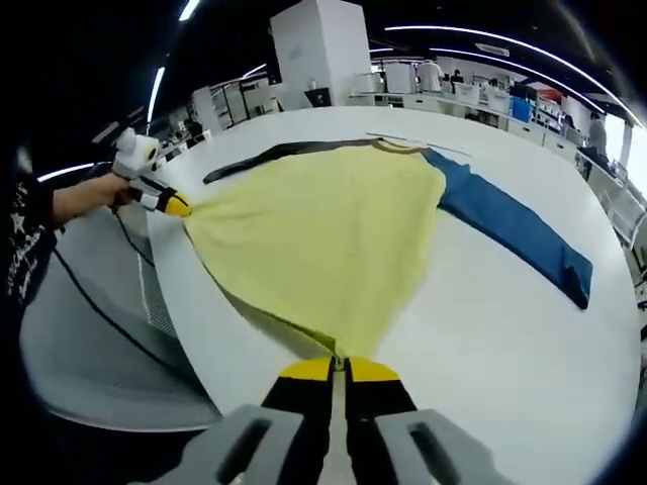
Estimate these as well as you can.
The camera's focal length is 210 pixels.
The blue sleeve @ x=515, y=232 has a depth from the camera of 19 centimetres.
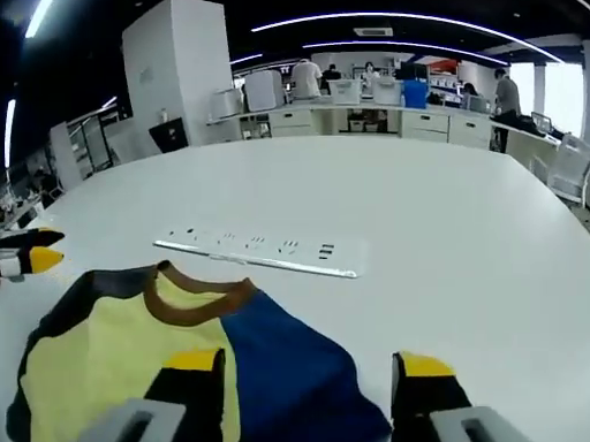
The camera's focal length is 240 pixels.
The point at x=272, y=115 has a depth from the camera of 206 centimetres.
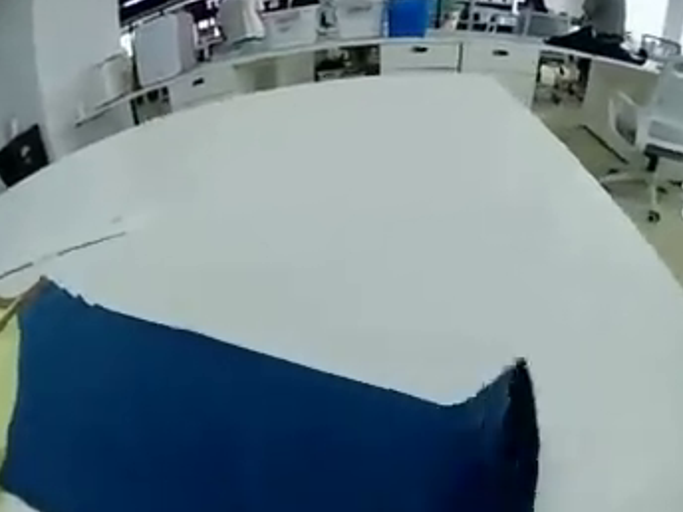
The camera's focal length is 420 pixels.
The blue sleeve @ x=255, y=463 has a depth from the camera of 15 centimetres.
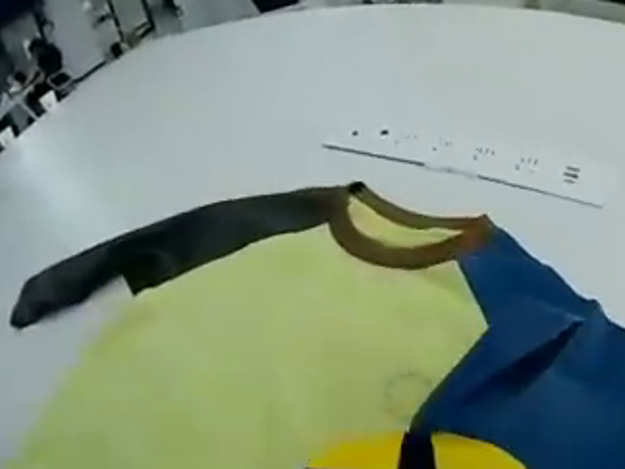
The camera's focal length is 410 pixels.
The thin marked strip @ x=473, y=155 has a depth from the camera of 36 centimetres.
